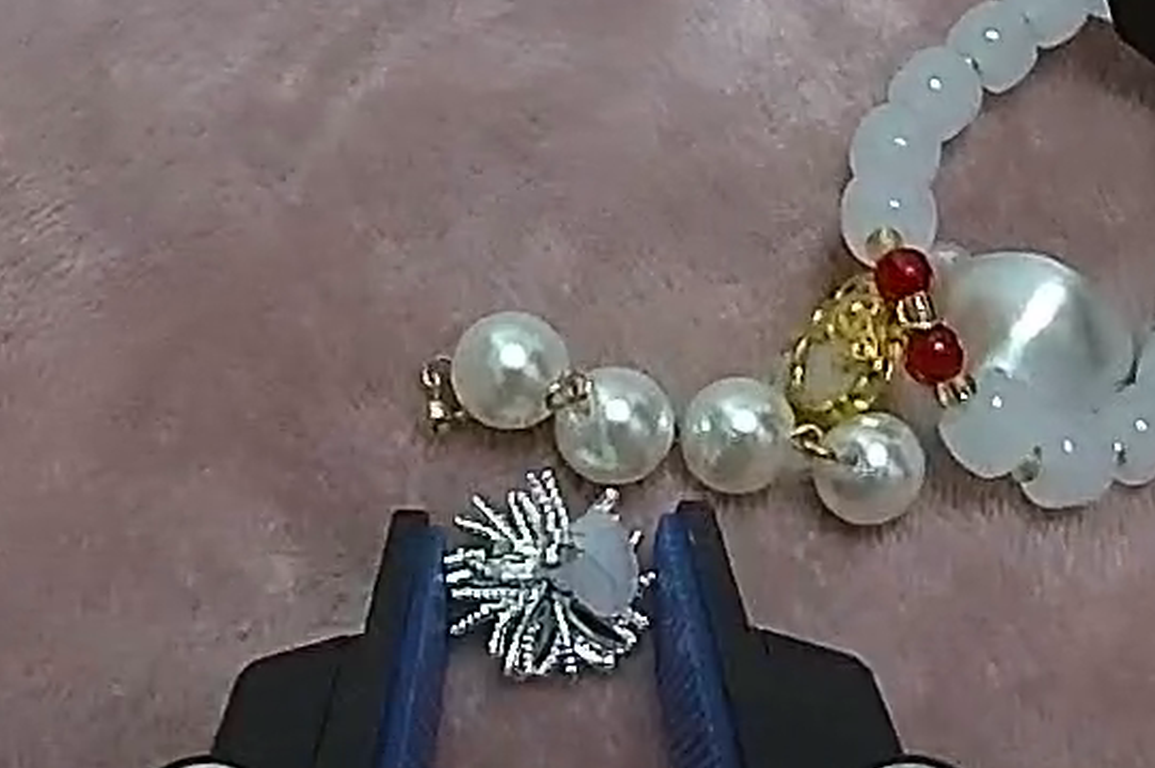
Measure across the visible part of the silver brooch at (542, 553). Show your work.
Actual size ~ 1.9 cm
Edge pixels: (533, 475), (558, 674)
Size in pixels = sqrt((558 - 533)**2 + (674 - 475)**2) = 201 px
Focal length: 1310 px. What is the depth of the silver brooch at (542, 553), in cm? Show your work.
Distance = focal length * actual size / size in pixels = 1310 * 1.9 / 201 = 12.4 cm
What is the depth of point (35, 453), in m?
0.117
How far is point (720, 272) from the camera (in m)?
0.135
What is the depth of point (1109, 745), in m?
0.112
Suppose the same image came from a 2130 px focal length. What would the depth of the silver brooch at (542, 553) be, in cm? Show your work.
Distance = focal length * actual size / size in pixels = 2130 * 1.9 / 201 = 20.1 cm
